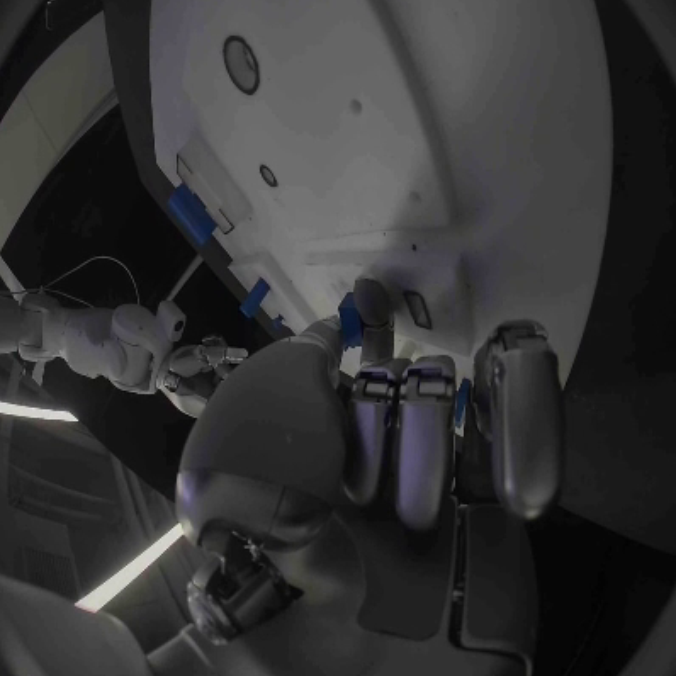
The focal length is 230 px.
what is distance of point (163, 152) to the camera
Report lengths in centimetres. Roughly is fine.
Around 19 centimetres
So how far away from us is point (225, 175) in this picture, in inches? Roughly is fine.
Around 6 inches
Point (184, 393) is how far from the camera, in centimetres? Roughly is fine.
Around 29 centimetres
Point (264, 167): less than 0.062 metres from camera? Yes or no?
No
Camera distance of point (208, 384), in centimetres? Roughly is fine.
Around 32 centimetres
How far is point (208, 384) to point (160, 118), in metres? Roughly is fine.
Around 0.28 metres
